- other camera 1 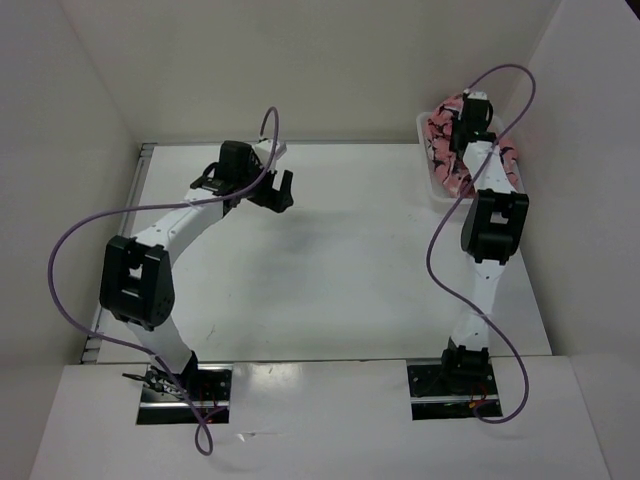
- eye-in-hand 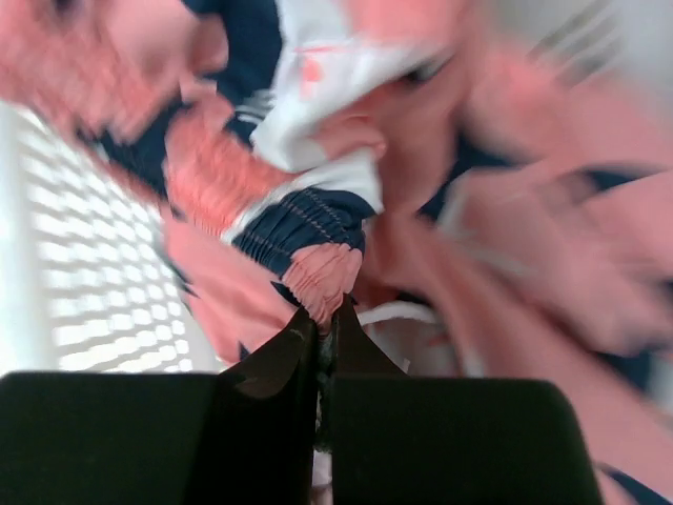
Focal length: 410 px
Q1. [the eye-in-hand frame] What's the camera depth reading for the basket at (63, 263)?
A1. approx. 251 millimetres

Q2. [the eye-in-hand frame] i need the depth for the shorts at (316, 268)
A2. approx. 128 millimetres

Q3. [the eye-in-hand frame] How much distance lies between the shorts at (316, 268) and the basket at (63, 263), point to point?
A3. approx. 205 millimetres

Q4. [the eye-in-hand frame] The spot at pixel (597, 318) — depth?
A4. approx. 184 millimetres

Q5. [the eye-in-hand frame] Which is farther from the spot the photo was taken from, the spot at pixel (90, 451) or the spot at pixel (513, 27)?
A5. the spot at pixel (513, 27)

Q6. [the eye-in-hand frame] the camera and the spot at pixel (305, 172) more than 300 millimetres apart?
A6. no

